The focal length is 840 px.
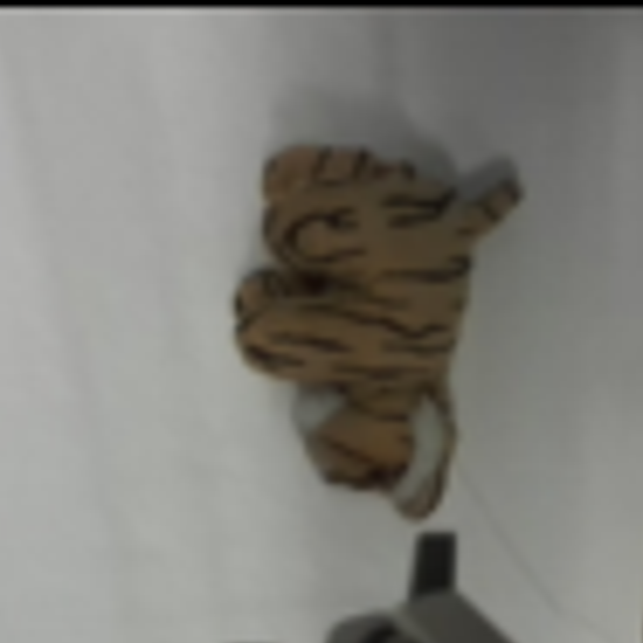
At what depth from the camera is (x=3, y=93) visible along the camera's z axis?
0.351 metres

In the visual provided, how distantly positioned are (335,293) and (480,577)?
0.168 meters

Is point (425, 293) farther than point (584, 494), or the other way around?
point (584, 494)

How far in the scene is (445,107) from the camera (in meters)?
0.329

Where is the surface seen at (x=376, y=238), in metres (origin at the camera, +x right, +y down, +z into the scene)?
(0.019, -0.027, 0.284)

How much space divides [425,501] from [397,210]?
10.8 cm

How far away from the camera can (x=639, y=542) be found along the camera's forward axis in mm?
361

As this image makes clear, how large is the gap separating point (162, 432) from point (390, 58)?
18.0 cm

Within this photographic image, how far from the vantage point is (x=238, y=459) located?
37.7 centimetres

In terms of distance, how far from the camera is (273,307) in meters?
0.289

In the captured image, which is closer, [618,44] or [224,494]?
[618,44]

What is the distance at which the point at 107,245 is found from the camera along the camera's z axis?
14.19 inches

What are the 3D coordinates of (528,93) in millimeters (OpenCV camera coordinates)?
(79, -86, 323)

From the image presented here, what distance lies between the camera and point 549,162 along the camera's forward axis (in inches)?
12.91

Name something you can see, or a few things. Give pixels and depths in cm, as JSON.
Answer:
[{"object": "tiger", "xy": [362, 307], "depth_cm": 29.2}]

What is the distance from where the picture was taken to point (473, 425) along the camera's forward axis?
0.358m

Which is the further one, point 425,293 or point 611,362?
point 611,362

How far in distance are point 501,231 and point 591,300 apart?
0.047 m
